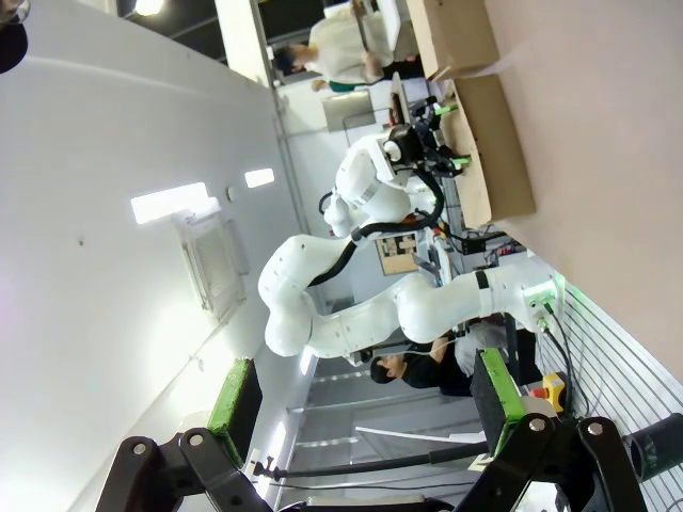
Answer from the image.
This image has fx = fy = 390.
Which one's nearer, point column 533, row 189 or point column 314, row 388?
Point column 533, row 189.
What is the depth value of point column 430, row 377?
9.7 ft.
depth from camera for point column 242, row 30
16.4 ft.
